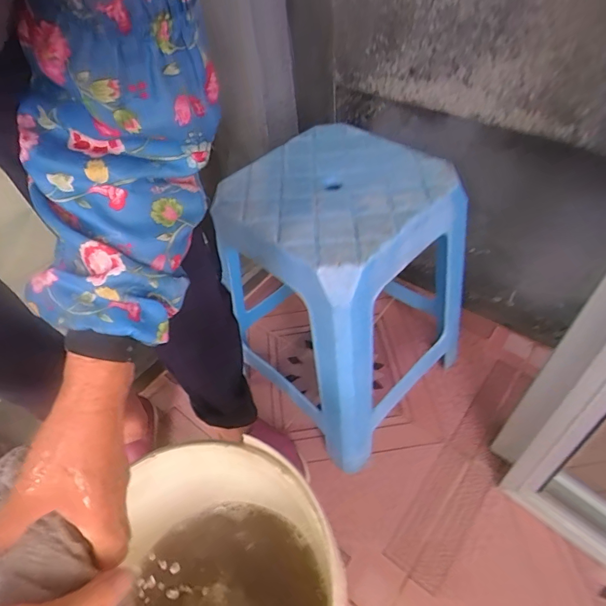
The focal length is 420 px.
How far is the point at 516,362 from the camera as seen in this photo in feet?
2.644

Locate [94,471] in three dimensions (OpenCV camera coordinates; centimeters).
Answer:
(-14.4, 11.6, 28.8)

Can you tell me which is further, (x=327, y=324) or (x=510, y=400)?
(x=510, y=400)

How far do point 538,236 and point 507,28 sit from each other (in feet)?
0.981

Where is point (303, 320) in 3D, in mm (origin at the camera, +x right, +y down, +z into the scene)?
(1, 39, 936)

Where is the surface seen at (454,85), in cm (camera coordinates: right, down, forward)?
(22.5, -32.4, 62.3)

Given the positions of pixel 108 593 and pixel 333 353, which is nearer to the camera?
pixel 108 593

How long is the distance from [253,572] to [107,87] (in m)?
0.559

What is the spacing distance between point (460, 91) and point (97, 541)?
70.3 centimetres

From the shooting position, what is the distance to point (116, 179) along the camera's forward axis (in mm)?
256

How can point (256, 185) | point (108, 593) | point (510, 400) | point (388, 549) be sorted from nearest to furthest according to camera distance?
point (108, 593) → point (256, 185) → point (388, 549) → point (510, 400)

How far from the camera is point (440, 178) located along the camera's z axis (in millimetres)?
539

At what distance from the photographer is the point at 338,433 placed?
65.2 centimetres

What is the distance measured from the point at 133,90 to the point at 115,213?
0.274 ft

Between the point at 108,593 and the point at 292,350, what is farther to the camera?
the point at 292,350

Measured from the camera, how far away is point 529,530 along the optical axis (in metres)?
0.632

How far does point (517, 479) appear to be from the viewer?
661 mm

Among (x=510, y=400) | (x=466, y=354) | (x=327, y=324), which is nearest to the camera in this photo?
(x=327, y=324)

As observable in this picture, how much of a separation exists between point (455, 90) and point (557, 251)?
0.294m

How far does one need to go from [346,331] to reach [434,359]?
1.113 ft

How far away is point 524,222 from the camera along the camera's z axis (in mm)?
659

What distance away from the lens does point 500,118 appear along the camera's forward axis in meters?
0.609

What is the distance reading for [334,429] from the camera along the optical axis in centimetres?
66.0
